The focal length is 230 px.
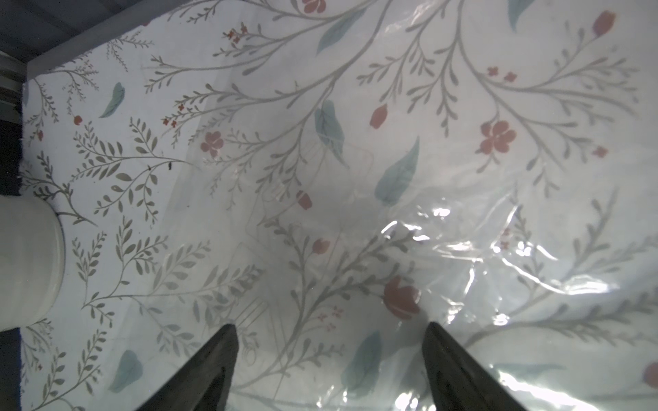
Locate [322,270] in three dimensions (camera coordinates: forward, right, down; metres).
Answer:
(0.112, -0.003, 0.030)

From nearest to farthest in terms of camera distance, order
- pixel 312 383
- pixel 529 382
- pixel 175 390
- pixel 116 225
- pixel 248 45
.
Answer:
pixel 175 390, pixel 529 382, pixel 312 383, pixel 248 45, pixel 116 225

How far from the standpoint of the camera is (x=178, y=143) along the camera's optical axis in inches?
5.57

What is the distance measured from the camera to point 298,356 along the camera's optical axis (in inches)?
4.43

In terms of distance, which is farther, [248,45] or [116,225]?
[116,225]

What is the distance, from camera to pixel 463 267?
0.312ft

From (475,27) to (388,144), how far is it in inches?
2.29

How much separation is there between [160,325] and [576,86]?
0.754 ft

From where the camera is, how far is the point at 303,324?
113mm

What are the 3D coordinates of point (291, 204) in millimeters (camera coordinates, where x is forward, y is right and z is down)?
(118, -19, 0)

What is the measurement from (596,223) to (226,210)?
0.162m

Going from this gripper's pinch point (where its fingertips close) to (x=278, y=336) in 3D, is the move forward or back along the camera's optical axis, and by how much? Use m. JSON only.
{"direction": "forward", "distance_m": 0.021}

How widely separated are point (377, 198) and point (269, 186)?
5.6 centimetres

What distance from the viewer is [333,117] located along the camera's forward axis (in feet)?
0.375

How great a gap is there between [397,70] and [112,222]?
0.196m

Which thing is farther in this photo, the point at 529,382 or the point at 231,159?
the point at 231,159

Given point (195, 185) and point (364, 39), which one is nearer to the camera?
point (364, 39)

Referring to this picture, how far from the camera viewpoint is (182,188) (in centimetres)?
13.9

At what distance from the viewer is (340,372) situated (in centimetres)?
10.7

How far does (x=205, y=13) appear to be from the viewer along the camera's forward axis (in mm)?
141

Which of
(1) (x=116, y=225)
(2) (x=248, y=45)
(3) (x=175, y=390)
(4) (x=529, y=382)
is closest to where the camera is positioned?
(3) (x=175, y=390)

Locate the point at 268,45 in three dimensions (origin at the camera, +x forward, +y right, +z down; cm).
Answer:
(12.7, -3.3, -8.2)

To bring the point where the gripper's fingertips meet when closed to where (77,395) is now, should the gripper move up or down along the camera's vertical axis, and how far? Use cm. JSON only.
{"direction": "down", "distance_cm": 7.0}

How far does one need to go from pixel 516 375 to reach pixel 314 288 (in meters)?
0.086

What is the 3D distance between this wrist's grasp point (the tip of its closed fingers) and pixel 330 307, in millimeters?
15

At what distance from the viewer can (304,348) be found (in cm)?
11.2

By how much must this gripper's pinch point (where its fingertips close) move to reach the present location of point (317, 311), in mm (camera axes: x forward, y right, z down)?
(16, -5, -2)
